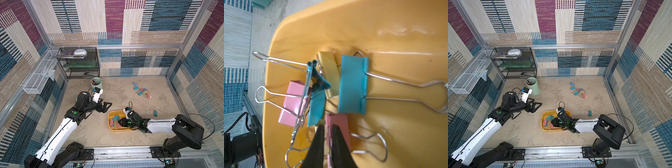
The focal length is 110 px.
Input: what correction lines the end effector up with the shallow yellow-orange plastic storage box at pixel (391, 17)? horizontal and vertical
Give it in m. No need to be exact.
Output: 0.03 right and 0.09 up
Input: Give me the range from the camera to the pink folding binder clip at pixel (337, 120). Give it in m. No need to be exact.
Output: 0.10
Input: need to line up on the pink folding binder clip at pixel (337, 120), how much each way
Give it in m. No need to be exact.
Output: 0.01 right and 0.00 up
